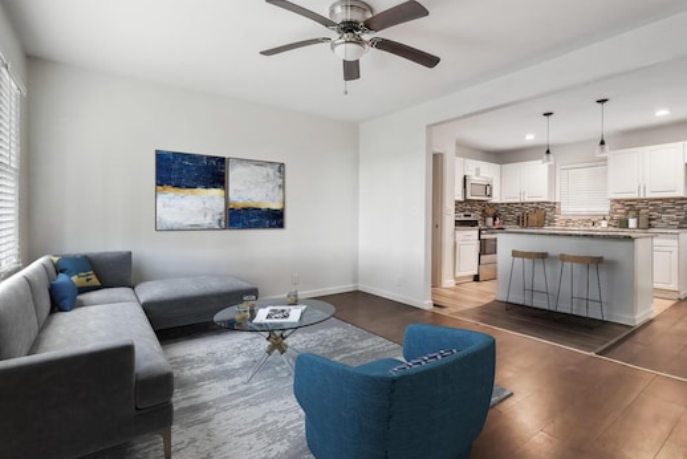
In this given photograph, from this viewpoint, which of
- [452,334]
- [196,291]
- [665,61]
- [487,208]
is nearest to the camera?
[452,334]

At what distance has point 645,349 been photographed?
301cm

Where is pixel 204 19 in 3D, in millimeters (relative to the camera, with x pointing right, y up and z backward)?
(-1034, 1598, -2799)

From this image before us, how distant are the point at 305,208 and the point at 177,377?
2939mm

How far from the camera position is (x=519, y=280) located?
15.3 ft

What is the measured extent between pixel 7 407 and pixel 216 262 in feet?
10.2

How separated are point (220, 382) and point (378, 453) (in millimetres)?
1728

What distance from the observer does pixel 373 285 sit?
5.48m

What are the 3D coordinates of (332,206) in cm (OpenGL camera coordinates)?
(-14, 36, -551)

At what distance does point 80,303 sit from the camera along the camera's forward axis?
324cm

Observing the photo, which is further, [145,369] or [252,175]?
[252,175]

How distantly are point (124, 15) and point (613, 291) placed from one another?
5.30m

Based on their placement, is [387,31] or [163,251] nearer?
[387,31]

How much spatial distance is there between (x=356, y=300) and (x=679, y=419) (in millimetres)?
3582

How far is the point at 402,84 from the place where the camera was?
3930 mm

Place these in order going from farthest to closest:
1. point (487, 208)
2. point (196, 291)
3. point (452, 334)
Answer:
point (487, 208), point (196, 291), point (452, 334)

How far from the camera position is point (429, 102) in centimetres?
450

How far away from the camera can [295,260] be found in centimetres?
519

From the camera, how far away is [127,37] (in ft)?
10.4

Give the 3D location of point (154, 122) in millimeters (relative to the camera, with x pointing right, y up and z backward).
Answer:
(-2093, 1203, -4211)

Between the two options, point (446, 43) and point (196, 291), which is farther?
point (196, 291)

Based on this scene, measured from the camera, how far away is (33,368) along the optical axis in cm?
156

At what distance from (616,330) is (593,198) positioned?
3533 millimetres
